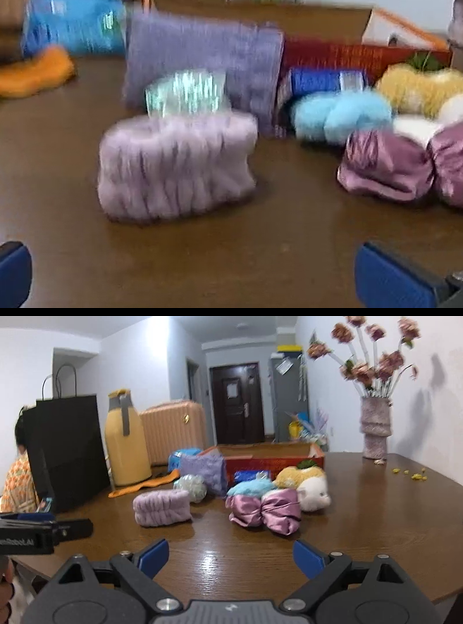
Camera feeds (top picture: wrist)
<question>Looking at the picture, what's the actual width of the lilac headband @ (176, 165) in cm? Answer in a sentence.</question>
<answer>The lilac headband @ (176, 165) is roughly 6.3 centimetres across.</answer>
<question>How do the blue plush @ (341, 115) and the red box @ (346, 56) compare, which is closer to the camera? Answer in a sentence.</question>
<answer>Checking the blue plush @ (341, 115) against the red box @ (346, 56), the one with less depth is the blue plush.</answer>
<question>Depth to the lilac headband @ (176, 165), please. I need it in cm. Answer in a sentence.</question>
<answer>The lilac headband @ (176, 165) lies at roughly 30.8 centimetres from the camera.</answer>
